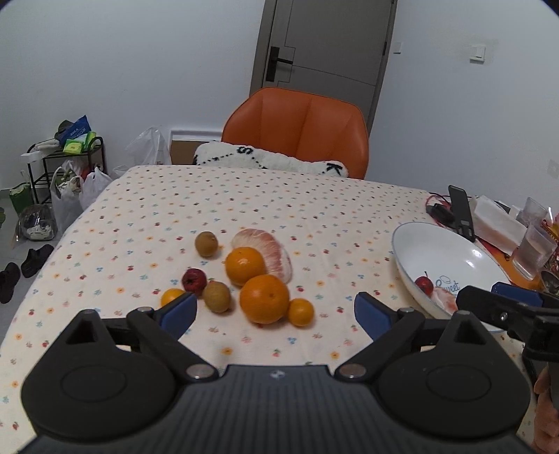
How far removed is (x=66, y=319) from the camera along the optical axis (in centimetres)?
16.8

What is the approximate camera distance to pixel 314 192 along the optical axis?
464 mm

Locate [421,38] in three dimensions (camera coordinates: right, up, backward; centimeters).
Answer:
(85.2, 116.1, -103.4)

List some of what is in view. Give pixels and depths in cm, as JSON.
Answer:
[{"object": "dotted cotton tablecloth", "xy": [245, 196], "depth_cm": 41.2}]

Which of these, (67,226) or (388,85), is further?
(388,85)

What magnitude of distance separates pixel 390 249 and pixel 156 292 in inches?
11.91

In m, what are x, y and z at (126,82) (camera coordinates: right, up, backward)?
(-0.973, 0.973, -1.256)

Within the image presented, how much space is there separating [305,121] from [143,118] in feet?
3.994

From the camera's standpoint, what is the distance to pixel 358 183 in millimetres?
549

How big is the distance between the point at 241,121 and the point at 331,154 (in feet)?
1.020

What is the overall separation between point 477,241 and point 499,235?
0.064 meters

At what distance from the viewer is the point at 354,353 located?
0.202 m

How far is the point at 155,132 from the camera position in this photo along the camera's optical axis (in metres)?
1.327

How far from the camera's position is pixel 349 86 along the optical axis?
4.975 feet

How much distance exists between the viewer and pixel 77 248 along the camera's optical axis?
24.3 cm

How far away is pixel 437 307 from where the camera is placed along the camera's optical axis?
0.674 feet

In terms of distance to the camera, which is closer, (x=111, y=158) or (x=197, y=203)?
(x=197, y=203)

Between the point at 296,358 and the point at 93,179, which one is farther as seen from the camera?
the point at 93,179
